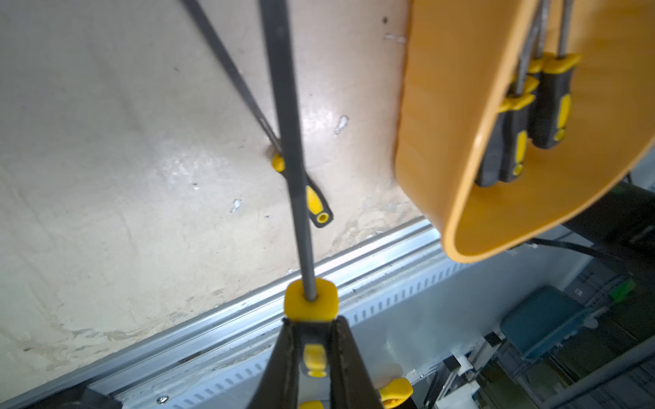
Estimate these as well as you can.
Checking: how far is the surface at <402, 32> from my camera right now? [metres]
about 0.117 m

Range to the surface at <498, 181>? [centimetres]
about 17.9 cm

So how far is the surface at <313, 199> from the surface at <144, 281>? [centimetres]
about 11.8 cm

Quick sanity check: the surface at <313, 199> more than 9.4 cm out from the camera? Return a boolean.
true

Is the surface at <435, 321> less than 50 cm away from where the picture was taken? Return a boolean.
true

